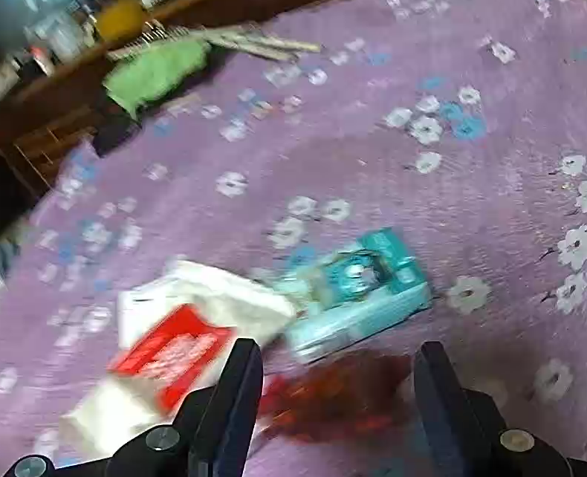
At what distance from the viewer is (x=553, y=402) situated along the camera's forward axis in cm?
16.3

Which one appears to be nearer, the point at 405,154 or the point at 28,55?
the point at 405,154

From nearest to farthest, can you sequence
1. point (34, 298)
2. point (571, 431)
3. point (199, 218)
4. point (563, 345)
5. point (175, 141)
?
point (571, 431), point (563, 345), point (199, 218), point (34, 298), point (175, 141)

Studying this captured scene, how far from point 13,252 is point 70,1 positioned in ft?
2.10

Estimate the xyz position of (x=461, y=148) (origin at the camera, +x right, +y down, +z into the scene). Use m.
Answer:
(0.117, -0.063, 0.299)

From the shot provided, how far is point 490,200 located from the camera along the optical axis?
0.26 metres

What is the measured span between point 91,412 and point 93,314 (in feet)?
0.53

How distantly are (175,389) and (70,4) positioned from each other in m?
1.08

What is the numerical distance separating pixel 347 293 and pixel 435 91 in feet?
0.72

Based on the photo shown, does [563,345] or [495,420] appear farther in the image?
[563,345]

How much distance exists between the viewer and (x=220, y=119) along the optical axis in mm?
477

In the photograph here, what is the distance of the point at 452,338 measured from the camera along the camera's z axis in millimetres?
208

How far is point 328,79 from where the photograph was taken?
0.45 meters

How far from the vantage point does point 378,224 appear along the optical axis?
0.930 ft

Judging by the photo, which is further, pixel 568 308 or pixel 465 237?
pixel 465 237

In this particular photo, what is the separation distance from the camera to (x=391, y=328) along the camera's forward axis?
0.23m

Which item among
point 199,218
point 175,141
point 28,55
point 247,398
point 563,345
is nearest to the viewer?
point 247,398

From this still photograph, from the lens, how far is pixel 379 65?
428mm

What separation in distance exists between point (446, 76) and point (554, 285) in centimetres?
23.8

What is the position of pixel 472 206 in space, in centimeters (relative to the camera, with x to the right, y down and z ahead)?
(10.8, -1.9, 26.1)

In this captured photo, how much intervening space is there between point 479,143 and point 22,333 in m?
0.42

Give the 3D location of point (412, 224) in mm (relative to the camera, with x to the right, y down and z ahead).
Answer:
(73, -9, 273)

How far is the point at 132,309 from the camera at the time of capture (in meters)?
0.30
